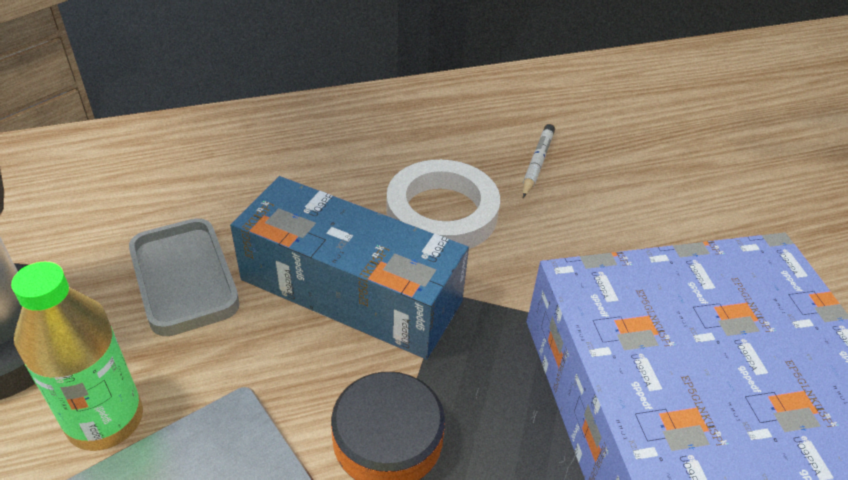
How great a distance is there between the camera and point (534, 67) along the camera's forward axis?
38.26 inches

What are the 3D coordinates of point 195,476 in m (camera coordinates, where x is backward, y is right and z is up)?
(-0.538, -0.165, -0.171)

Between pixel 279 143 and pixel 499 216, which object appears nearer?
pixel 499 216

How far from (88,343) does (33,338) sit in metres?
0.033

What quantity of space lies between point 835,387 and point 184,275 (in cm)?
54.2

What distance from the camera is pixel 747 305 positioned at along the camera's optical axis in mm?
585

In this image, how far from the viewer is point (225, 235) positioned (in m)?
0.730

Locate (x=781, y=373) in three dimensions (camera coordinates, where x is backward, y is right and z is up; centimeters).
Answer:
(-54.0, 25.9, -9.7)

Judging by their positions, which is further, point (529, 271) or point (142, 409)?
point (529, 271)

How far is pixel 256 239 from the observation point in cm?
63.4

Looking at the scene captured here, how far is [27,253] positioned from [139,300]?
0.427 ft

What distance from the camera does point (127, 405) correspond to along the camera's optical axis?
556mm

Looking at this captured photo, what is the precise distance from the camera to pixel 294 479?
0.539m

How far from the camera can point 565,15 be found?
263.5 centimetres

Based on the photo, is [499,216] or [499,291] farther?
[499,216]

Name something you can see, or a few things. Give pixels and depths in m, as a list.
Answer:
- marker [538,158]: 0.816 m

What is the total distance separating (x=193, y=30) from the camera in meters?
2.454

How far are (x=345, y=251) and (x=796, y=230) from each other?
18.73 inches
